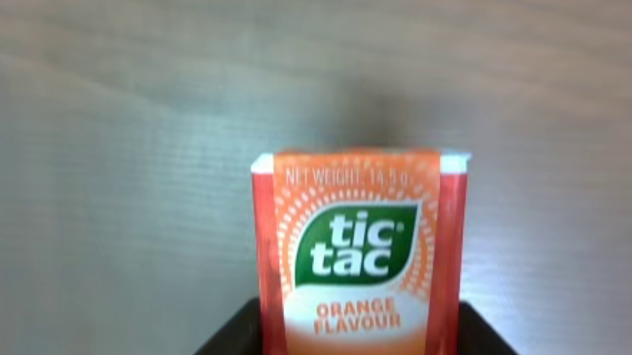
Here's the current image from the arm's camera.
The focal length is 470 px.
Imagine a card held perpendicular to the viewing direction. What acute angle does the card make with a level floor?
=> About 5 deg
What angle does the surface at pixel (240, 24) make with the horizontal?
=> About 0 deg
